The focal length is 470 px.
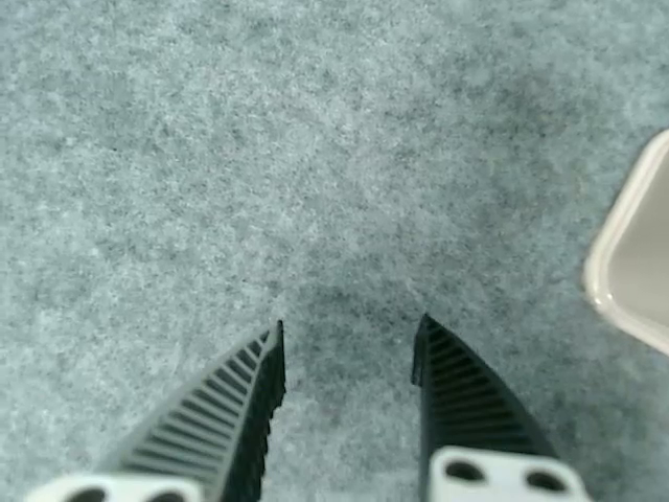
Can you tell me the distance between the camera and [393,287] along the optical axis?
0.126m

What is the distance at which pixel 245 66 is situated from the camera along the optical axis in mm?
124

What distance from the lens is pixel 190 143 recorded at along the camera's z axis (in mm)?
123

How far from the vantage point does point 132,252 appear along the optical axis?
122mm

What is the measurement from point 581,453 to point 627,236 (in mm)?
60

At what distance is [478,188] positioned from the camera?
0.128 metres

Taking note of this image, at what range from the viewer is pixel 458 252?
0.419ft

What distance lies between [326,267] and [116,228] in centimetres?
5.5

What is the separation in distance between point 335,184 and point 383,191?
0.042ft

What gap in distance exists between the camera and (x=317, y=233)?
12.5 centimetres

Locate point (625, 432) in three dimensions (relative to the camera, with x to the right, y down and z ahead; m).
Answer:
(0.083, 0.051, 0.132)

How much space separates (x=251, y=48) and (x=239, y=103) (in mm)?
14

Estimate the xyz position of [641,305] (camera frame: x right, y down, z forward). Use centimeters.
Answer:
(8.4, 1.6, 12.8)

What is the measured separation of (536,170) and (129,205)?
0.354ft

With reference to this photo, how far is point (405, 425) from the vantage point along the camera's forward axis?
0.415ft

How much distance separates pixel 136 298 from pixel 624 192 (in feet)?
0.437

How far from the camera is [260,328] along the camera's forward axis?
0.408 ft

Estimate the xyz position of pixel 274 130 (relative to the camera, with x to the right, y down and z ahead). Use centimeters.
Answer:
(-1.3, -3.1, 12.5)
